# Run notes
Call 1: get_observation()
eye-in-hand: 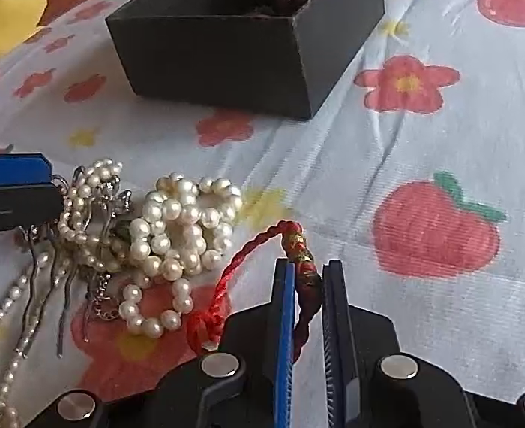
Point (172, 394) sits 76 millimetres from the camera.
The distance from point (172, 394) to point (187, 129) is 187 millimetres.
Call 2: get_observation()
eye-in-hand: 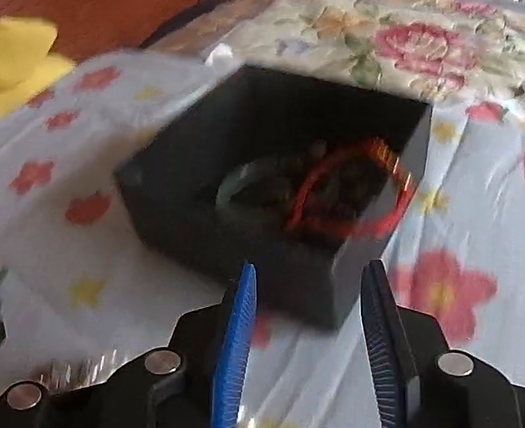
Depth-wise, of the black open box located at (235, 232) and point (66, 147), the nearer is the black open box located at (235, 232).
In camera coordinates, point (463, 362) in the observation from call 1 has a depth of 127 millimetres.
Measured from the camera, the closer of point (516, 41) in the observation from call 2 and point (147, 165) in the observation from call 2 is point (147, 165) in the observation from call 2.
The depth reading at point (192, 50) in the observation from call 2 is 984 millimetres.
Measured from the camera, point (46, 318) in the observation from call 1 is 177 millimetres away.
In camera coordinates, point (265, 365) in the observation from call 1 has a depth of 87 millimetres.
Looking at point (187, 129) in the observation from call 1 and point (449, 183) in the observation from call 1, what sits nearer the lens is point (449, 183) in the observation from call 1.
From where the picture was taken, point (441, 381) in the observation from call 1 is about 74 millimetres away.
